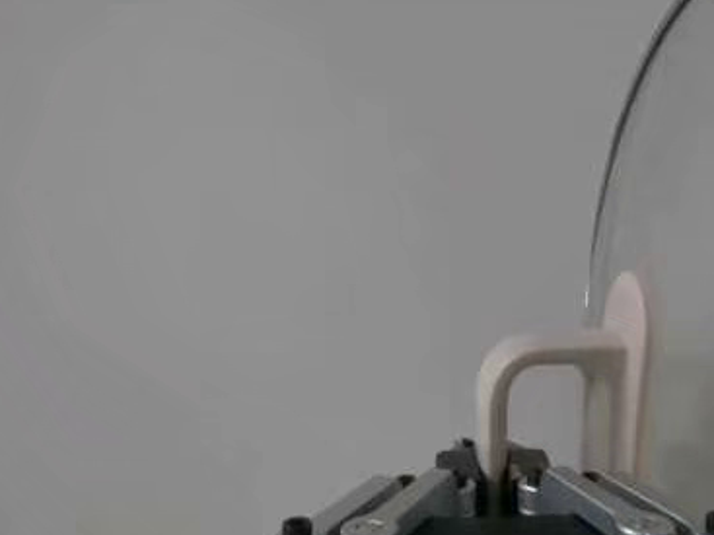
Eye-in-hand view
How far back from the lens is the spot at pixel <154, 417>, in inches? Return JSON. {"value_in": 27.4}
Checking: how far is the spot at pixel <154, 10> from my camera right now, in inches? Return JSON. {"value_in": 23.4}
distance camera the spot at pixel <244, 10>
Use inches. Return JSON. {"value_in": 22.8}
